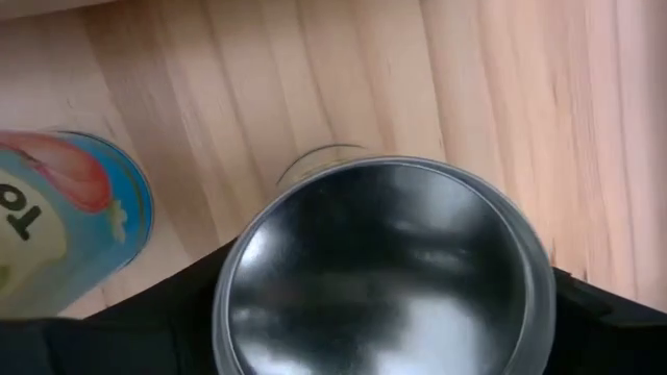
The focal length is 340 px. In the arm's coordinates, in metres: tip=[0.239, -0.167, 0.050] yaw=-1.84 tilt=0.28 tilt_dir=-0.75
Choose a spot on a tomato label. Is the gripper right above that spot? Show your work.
Tomato label: pixel (58, 226)
Where the gripper would land: (363, 246)
Gap right in the picture ≈ -0.087 m
Gap up in the picture ≈ 0.009 m
Picture right, in the arm's axes = (cos(yaw), sin(yaw)) = (cos(-1.84), sin(-1.84)) = (-0.266, -0.964)
Picture up, in the arm's axes = (-sin(yaw), cos(yaw)) = (0.964, -0.266)
Move = gap right × picture right + gap up × picture up = -0.087 × (-0.266, -0.964) + 0.009 × (0.964, -0.266) = (0.032, 0.081) m
Target = tip + move = (0.239, -0.167) + (0.032, 0.081) = (0.271, -0.086) m
Distance to move = √(0.032² + 0.081²) = 0.087 m
Lined up (within 0.02 m)? 0.087 ≥ 0.02, so no
